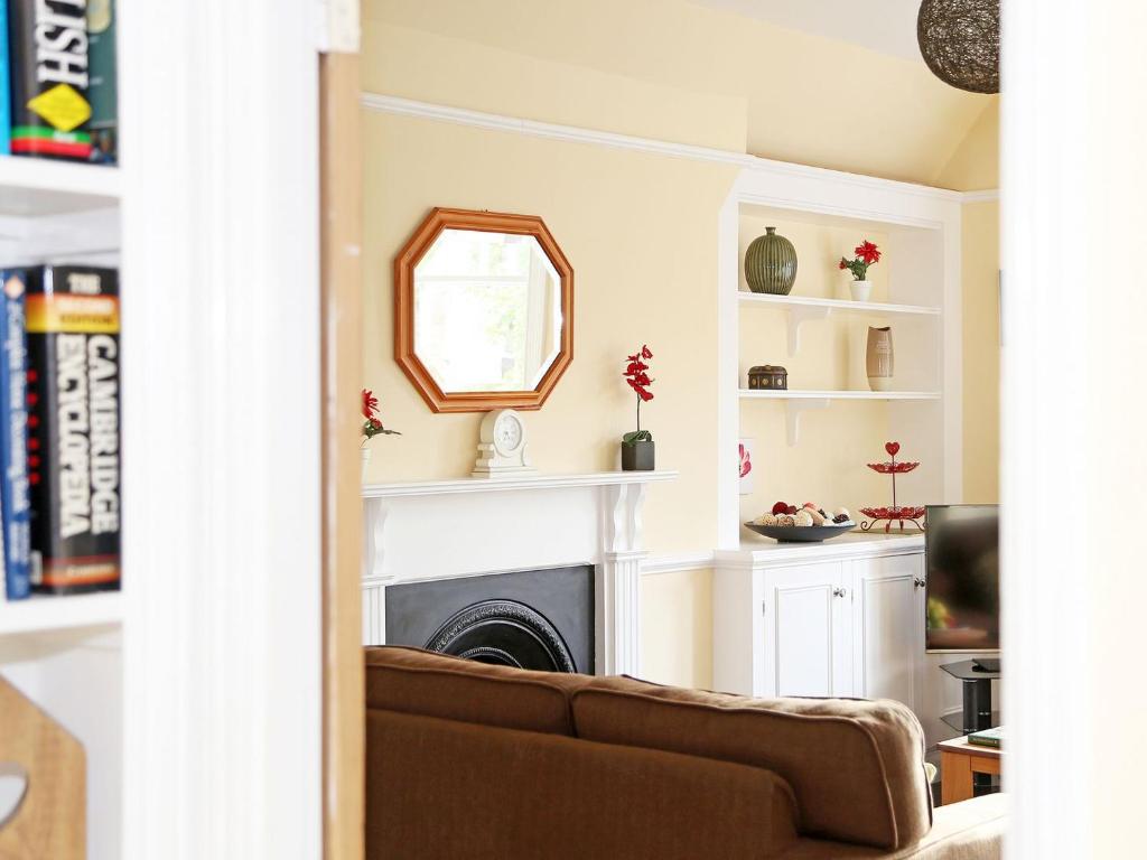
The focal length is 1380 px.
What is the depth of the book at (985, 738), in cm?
424.8
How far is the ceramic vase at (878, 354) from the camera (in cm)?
681.6
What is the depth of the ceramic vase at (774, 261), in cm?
612.9
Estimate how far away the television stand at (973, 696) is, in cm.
569.1
